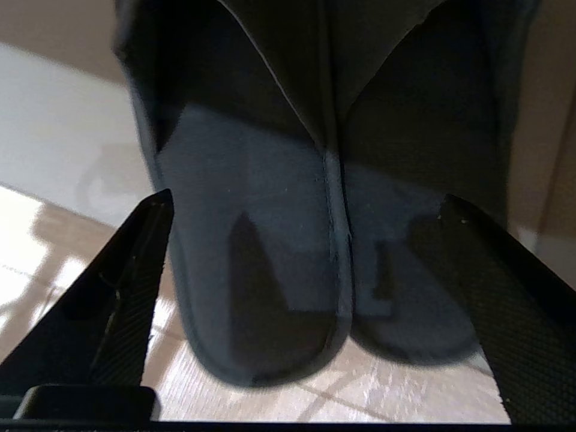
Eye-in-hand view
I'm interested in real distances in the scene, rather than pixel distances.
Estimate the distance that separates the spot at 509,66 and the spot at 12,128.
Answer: Best guess: 25.1 cm.
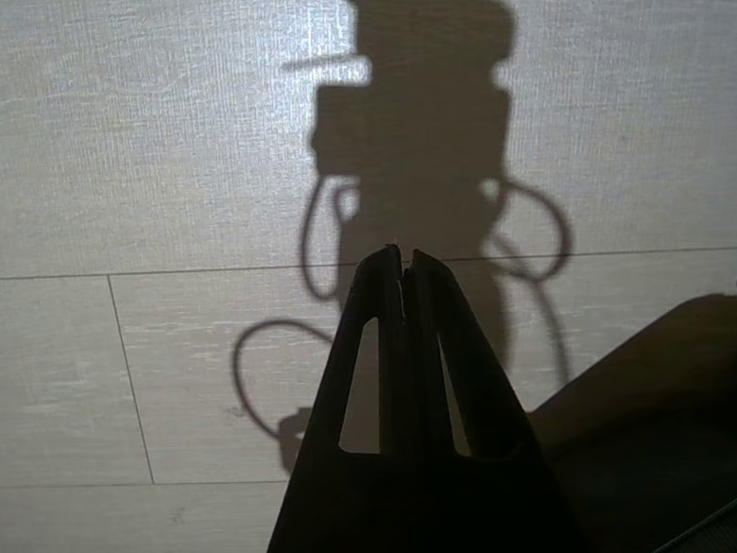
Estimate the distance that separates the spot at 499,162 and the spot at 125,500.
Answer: Best guess: 43.0 cm.
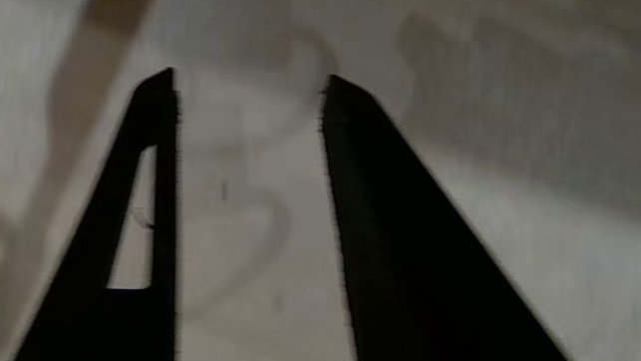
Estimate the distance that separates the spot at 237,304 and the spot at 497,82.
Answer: Best guess: 16.5 cm.
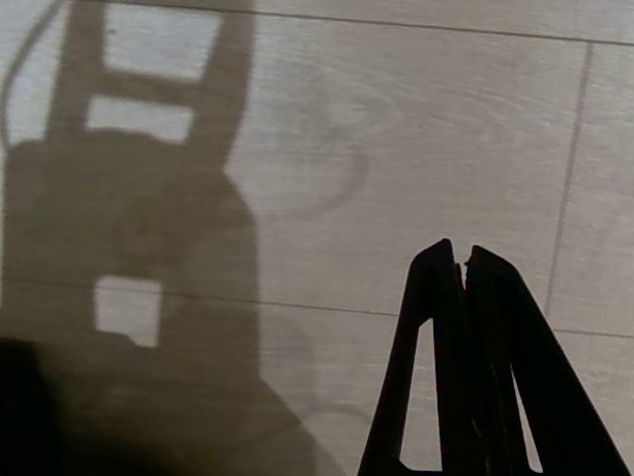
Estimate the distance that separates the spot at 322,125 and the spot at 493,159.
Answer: Best guess: 11.8 cm.
